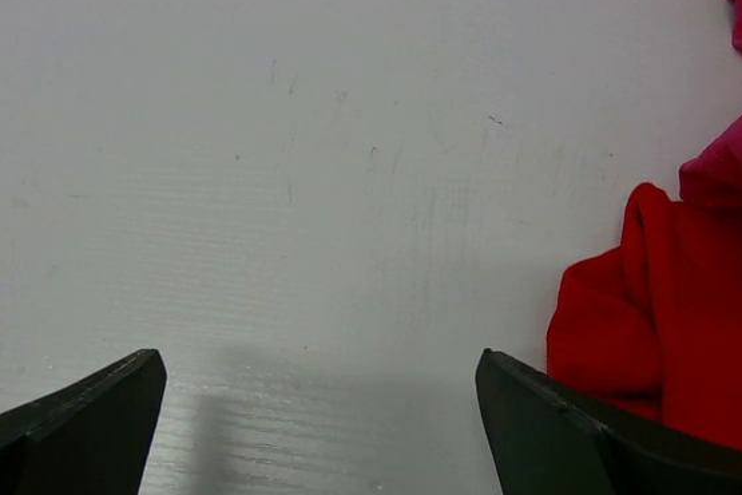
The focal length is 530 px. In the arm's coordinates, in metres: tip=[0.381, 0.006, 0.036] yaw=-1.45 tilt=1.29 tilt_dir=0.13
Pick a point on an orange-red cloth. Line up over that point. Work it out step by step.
Orange-red cloth: pixel (647, 331)
Spot straight below the gripper: (318, 391)
Error right in the image ~ 0.101 m
Error up in the image ~ 0.012 m
Image right, in the arm's axes = (cos(yaw), sin(yaw)) = (cos(-1.45), sin(-1.45)) = (0.121, -0.993)
Image up, in the arm's axes = (-sin(yaw), cos(yaw)) = (0.993, 0.121)
Move = error right * image right + error up * image up = 0.101 * (0.121, -0.993) + 0.012 * (0.993, 0.121) = (0.024, -0.099) m
New position = tip + move = (0.381, 0.006) + (0.024, -0.099) = (0.405, -0.093) m
Distance to move = sqrt(0.024**2 + (-0.099)**2) = 0.102 m
Lined up before moving (within 0.02 m)? 0.102 >= 0.02, so no
